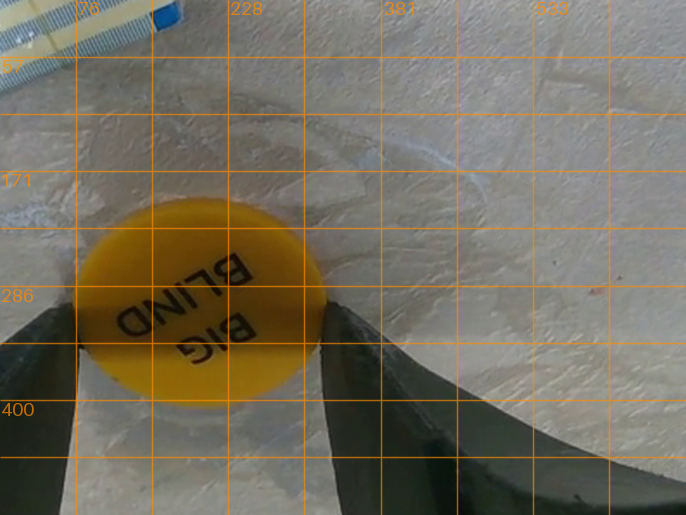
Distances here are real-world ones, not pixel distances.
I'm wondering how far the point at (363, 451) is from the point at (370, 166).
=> 2.0 inches.
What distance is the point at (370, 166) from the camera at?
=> 5.3 inches.
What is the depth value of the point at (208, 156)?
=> 5.1 inches.
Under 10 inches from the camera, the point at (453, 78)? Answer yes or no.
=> Yes.
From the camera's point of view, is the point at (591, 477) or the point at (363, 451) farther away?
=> The point at (363, 451).
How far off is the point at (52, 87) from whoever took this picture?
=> 4.6 inches.
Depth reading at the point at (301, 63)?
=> 4.8 inches.
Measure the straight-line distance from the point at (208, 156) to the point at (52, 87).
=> 1.1 inches.
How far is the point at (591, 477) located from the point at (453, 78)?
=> 2.9 inches.
